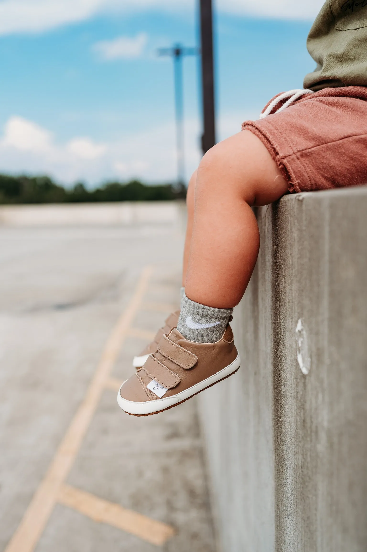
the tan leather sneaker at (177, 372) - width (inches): 2.6
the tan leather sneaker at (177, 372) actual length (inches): 5.1
